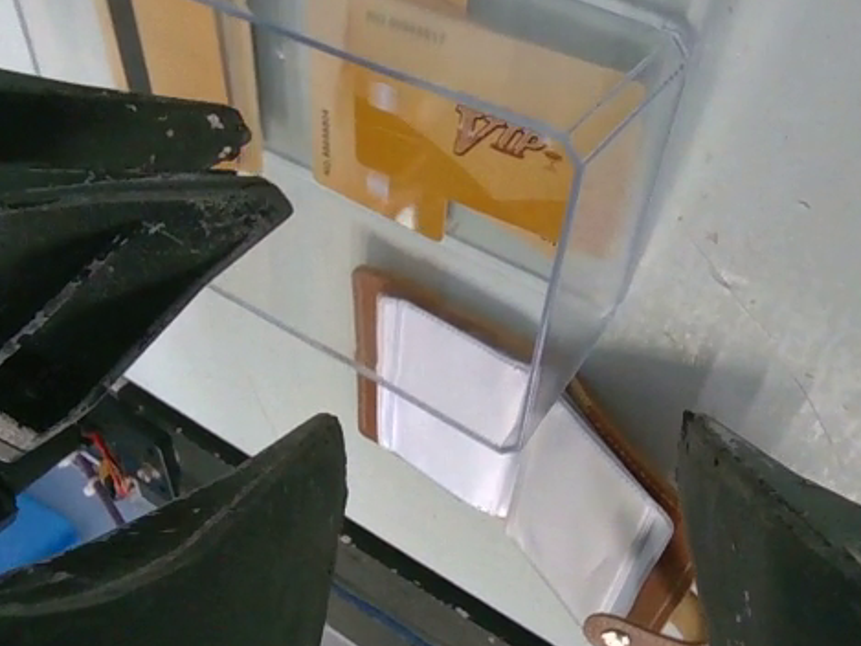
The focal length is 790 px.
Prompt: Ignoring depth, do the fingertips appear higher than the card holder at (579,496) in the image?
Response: Yes.

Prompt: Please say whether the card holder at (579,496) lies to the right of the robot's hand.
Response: Yes.

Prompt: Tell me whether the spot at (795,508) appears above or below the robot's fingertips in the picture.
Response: Below.

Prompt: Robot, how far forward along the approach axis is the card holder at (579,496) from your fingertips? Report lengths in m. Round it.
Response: 0.05 metres.

